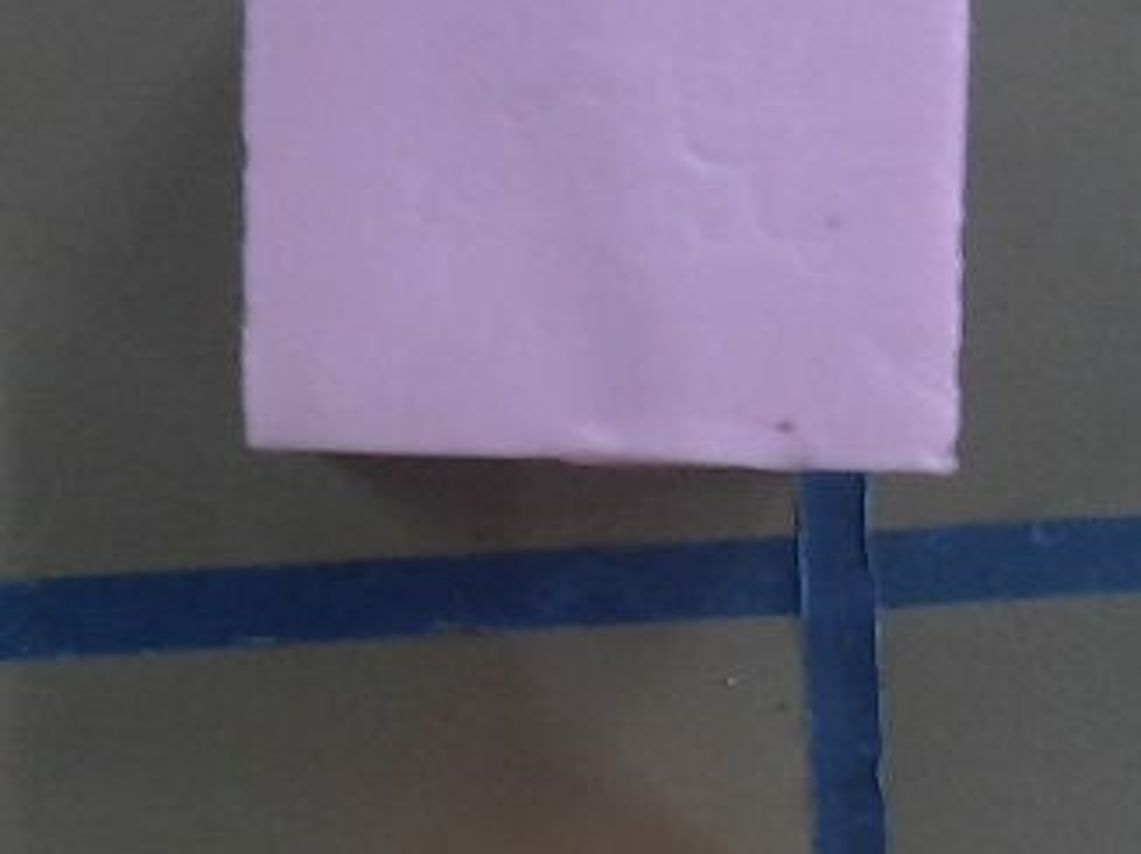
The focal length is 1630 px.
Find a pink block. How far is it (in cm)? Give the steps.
Location: (610, 22)
Opposite edges: (248, 91), (965, 110)
Size in the image = √((965 − 248)² + (110 − 91)²) = 717 px
Real size ≈ 6.2 cm
Depth = focal length × real size / size in the image = 1630 × 6.2 / 717 = 14.1 cm
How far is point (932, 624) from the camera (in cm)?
20.4
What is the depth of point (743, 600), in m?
0.20
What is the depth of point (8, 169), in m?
0.19
